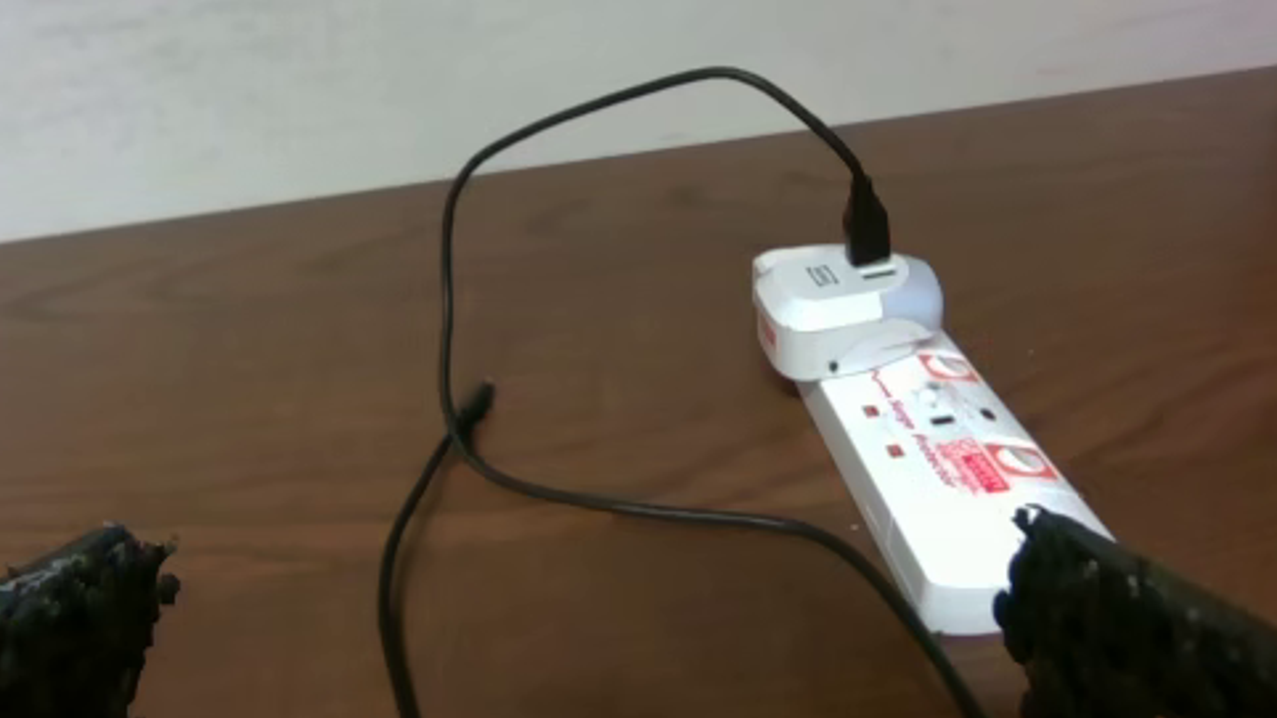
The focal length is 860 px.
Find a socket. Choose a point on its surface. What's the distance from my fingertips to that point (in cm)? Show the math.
Where the fingertips would meet: pixel (559, 608), depth ~ 9.5 cm
Socket: pixel (928, 443), depth ~ 29.1 cm
Ahead = object depth - fingertip depth = 29.1 - 9.5 = 19.6 cm
Right of the fingertips ~ 12.5 cm
Down from the fingertips ~ 1.6 cm
Distance = sqrt(ahead**2 + right**2 + down**2) = sqrt(19.6**2 + 12.5**2 + 1.6**2) = 23.3 cm
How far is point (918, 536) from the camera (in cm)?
26.0
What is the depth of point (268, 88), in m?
0.563
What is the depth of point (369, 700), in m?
0.271
